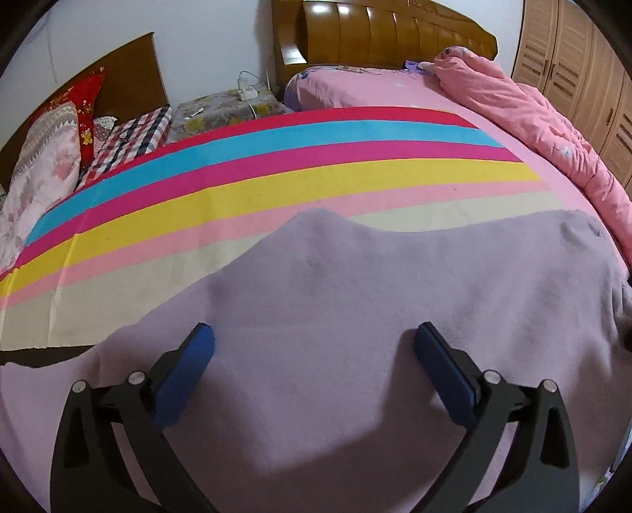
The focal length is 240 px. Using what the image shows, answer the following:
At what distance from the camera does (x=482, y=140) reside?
27.8cm

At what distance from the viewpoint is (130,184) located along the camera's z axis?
0.670 ft

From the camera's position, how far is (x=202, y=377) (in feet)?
0.311

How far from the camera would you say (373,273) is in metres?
0.122

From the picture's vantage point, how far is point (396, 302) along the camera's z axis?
11.5 centimetres

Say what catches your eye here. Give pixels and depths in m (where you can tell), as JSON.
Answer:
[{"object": "bed", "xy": [395, 94], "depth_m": 0.666}, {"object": "pink quilt", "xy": [533, 118]}, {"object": "striped cloth", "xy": [236, 185], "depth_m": 0.189}, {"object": "nightstand", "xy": [224, 106], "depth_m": 0.848}]

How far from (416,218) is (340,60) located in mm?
1252

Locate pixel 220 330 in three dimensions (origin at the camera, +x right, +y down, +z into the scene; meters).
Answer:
(-0.044, 0.033, 0.107)

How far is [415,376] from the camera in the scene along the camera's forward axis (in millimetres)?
96

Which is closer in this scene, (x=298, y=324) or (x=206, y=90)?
(x=298, y=324)

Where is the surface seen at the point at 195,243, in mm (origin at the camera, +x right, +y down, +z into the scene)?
(-81, -12, 154)

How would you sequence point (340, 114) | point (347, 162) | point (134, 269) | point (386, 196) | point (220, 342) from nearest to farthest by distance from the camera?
point (220, 342) → point (134, 269) → point (386, 196) → point (347, 162) → point (340, 114)

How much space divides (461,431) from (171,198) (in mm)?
259

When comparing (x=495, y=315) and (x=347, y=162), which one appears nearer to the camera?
(x=495, y=315)

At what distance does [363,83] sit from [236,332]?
0.959m

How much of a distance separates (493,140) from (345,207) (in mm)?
343

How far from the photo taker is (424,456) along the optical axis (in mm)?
76

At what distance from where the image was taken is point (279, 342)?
10.4cm
